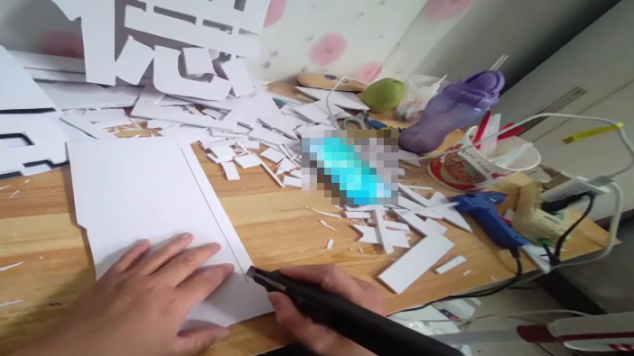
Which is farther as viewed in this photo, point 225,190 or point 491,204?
point 491,204

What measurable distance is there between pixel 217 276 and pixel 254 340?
78 millimetres

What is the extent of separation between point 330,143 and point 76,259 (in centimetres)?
38.4

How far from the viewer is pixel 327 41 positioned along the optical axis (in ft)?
2.02

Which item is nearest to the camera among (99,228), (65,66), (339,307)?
(339,307)

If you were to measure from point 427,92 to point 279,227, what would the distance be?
529 millimetres

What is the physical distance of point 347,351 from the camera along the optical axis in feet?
0.62

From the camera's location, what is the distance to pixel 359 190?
39.0 cm

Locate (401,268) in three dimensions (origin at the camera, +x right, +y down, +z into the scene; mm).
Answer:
(90, 135, 337)

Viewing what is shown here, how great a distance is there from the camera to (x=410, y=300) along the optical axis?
12.14 inches

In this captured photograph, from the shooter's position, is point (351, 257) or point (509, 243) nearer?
point (351, 257)

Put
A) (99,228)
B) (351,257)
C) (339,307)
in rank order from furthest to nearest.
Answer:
(351,257), (99,228), (339,307)

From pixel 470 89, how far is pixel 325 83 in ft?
0.92

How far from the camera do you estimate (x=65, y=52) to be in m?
0.37

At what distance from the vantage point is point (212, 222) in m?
0.29

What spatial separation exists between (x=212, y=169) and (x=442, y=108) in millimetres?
380

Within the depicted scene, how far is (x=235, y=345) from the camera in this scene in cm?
20.7

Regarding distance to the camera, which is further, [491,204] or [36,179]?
[491,204]

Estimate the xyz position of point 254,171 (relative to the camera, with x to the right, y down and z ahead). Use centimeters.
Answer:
(-8.7, -1.2, 38.2)

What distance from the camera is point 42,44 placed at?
1.168 ft

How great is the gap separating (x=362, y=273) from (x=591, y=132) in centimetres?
38.5

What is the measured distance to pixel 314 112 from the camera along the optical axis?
54.8 cm

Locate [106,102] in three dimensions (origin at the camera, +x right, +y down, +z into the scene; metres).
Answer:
(-0.313, -0.154, 0.376)
